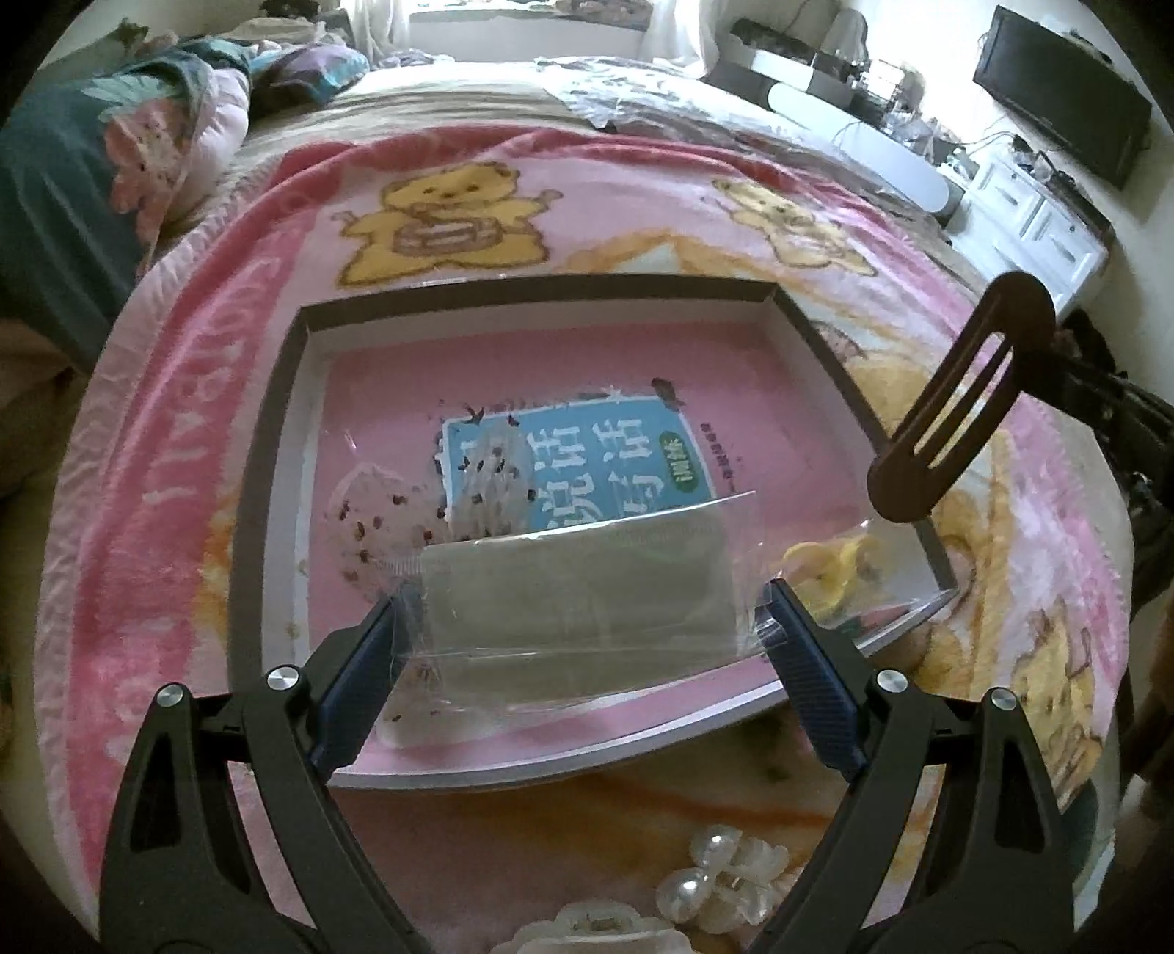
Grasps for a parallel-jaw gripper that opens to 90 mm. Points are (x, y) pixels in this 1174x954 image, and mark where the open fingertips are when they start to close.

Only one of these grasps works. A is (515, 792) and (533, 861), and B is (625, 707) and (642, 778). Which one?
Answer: B

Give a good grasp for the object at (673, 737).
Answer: [[557, 721], [575, 797]]

